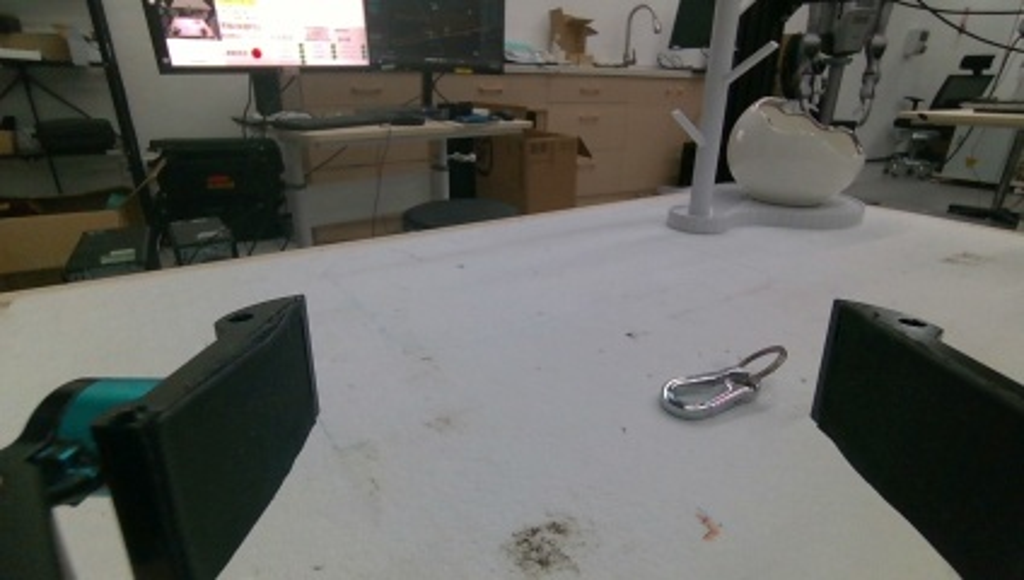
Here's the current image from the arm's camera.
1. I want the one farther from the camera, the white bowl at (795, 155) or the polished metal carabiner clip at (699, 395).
The white bowl sits farther back.
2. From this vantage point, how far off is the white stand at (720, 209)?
About 54.2 centimetres from the camera.
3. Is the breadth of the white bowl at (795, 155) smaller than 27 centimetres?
Yes.
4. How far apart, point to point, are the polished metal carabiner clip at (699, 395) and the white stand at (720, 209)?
roughly 35.8 centimetres
